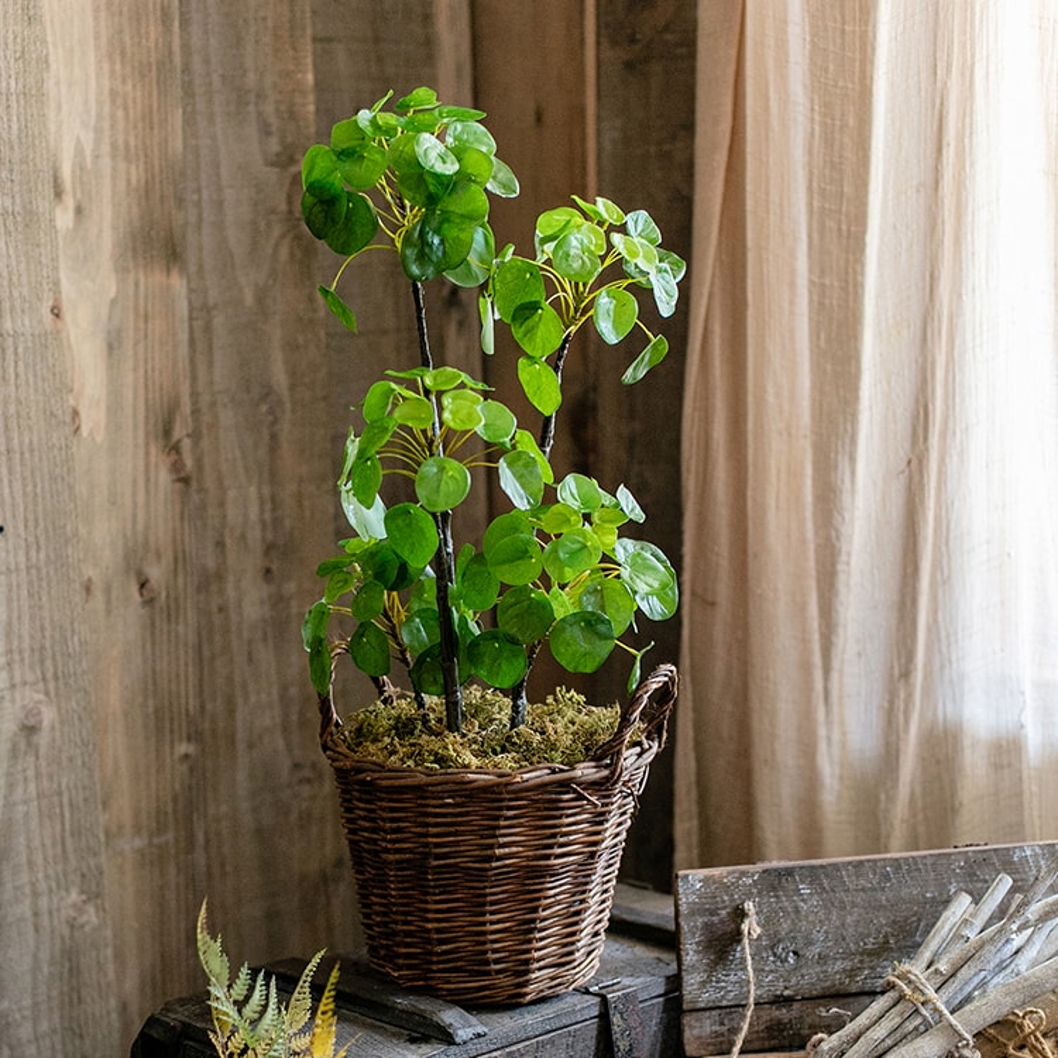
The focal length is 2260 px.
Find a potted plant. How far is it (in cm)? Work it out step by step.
Location: (493, 596)
Edge pixels: (464, 109), (500, 998)
Apparent size = sqrt((500 - 464)**2 + (998 - 109)**2) = 890 px
Actual size ~ 74.2 cm
Depth = focal length * actual size / apparent size = 2260 * 74.2 / 890 = 188.4 cm
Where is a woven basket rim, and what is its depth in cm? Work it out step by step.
Location: (546, 773)
Edge pixels: (335, 768), (665, 731)
Apparent size = sqrt((665 - 335)**2 + (768 - 731)**2) = 332 px
Actual size ~ 27.8 cm
Depth = focal length * actual size / apparent size = 2260 * 27.8 / 332 = 189.2 cm
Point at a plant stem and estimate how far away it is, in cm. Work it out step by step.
Location: (446, 549)
Edge pixels: (416, 282), (454, 731)
Apparent size = sqrt((454 - 416)**2 + (731 - 282)**2) = 451 px
Actual size ~ 38.2 cm
Depth = focal length * actual size / apparent size = 2260 * 38.2 / 451 = 191.4 cm
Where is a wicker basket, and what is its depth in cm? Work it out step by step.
Location: (495, 859)
Edge pixels: (366, 924), (662, 744)
Apparent size = sqrt((662 - 366)**2 + (924 - 744)**2) = 346 px
Actual size ~ 29.2 cm
Depth = focal length * actual size / apparent size = 2260 * 29.2 / 346 = 190.7 cm
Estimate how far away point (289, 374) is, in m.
2.259
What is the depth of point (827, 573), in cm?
216.1
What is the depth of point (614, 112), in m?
2.354
